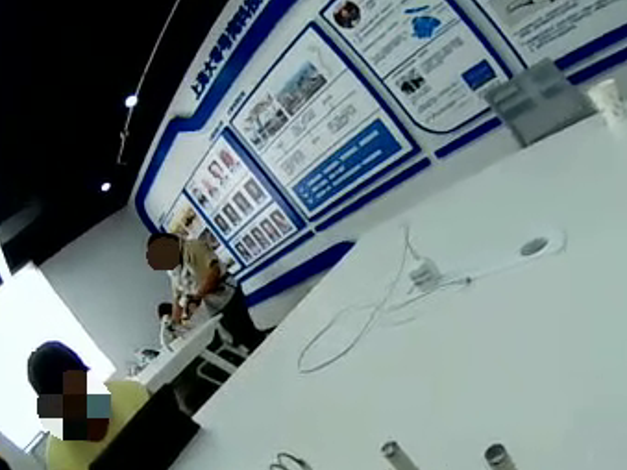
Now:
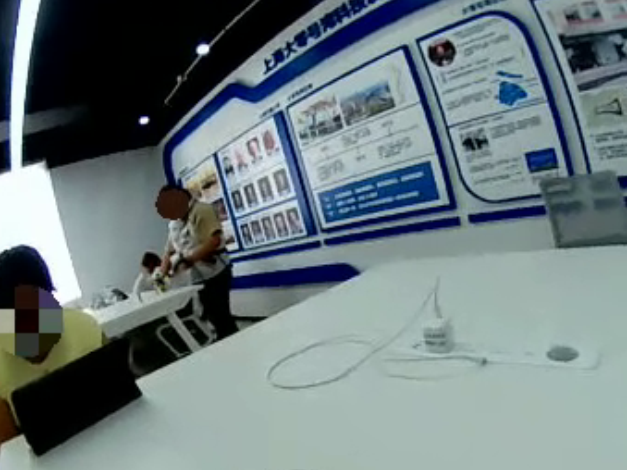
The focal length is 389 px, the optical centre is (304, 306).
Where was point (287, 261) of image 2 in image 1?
[290, 261]
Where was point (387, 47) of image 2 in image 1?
[296, 30]
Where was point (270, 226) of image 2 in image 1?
[262, 235]
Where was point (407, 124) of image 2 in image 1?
[345, 93]
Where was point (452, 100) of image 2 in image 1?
[375, 54]
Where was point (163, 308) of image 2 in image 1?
[194, 348]
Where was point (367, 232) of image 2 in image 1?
[350, 205]
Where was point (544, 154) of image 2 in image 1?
[479, 68]
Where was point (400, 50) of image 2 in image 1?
[309, 28]
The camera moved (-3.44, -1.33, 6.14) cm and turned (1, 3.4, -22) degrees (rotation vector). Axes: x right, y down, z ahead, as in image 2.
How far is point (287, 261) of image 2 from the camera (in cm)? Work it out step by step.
Same point in image 1: (290, 261)
Lens distortion: small
Without the rotation = (290, 261) rotated by (-1, -3.4, 22) degrees = (284, 261)
Parallax in x = 284 − 287 = -3 px, too small to triangulate
Depth ≈ 354.4 cm
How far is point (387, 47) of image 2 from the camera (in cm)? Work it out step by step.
Same point in image 1: (296, 30)
Lens distortion: too large to triangulate
Depth ≈ 202.3 cm
